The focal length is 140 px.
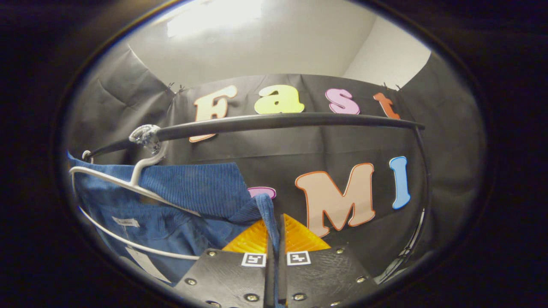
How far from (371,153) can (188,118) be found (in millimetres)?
941

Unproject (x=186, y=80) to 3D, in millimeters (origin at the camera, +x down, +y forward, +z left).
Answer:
(-1249, 1349, 1269)

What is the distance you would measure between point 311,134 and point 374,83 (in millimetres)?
1712

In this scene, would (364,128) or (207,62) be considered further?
(207,62)

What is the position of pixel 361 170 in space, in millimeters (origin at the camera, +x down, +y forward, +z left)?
(59, 484, -357)

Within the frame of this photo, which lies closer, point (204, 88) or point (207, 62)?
point (204, 88)

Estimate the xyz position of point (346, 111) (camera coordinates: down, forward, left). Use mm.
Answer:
(-281, 620, -380)

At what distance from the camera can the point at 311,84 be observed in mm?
706

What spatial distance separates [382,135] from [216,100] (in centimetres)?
92.7

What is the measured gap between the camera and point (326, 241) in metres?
0.402

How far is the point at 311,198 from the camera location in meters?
0.444

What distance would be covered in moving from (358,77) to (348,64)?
430 millimetres

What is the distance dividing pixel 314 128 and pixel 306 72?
1.860m

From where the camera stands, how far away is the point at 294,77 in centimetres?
73.6

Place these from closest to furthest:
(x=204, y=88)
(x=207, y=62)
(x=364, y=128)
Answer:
(x=364, y=128) < (x=204, y=88) < (x=207, y=62)

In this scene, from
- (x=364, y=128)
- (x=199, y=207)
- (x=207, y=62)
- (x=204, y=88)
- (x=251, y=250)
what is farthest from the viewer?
(x=207, y=62)

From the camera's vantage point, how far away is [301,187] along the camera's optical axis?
1.467ft

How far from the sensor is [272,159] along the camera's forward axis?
50.7 cm

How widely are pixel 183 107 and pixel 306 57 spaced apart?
6.023 ft

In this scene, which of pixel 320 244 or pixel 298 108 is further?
pixel 298 108

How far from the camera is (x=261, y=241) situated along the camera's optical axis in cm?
8.7

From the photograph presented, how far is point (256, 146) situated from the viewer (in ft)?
1.745

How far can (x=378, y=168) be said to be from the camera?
489 mm
